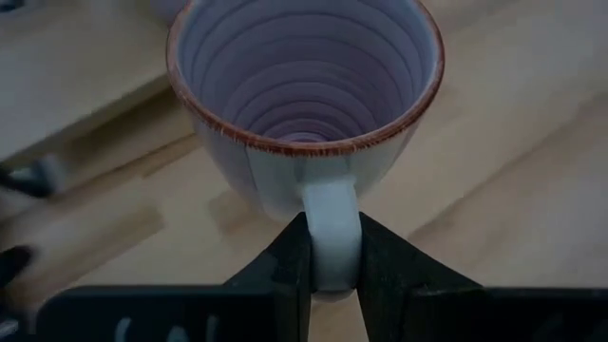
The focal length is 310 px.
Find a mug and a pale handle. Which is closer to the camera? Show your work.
Mug: at (305, 77), depth ≈ 14.8 cm
Pale handle: at (328, 195), depth ≈ 9.3 cm
Comparison: 9.3 < 14.8
Answer: pale handle
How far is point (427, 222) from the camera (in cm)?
21.0
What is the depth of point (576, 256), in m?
0.20
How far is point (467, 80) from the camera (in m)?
0.26
